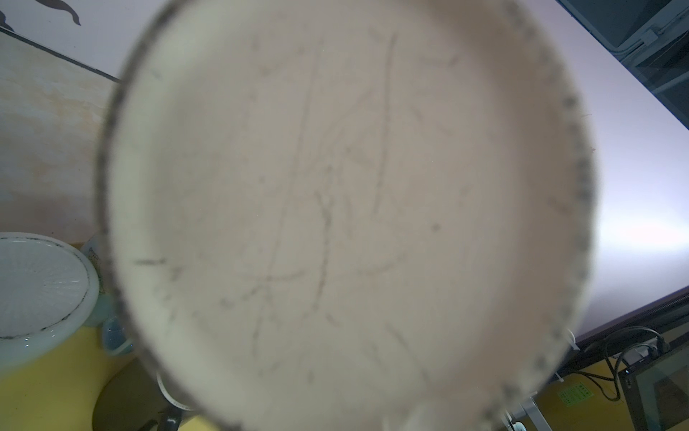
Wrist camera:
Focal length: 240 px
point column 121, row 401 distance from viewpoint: 8.5 inches
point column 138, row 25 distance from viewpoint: 19.1 inches
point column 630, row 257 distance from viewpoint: 22.5 inches
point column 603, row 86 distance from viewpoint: 23.5 inches
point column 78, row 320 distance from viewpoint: 7.5 inches
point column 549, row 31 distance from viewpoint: 25.1 inches
